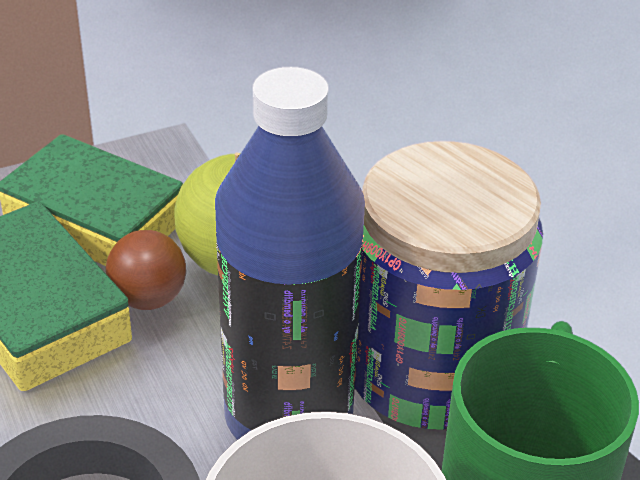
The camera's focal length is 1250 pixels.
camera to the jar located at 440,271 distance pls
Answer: 0.548 m.
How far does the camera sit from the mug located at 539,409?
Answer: 0.555 m.
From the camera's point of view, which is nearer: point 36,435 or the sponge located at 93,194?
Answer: Point 36,435.
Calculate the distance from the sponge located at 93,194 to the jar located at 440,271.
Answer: 0.242 m.
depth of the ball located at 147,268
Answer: 0.648 m.
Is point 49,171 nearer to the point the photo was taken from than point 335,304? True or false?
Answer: False.
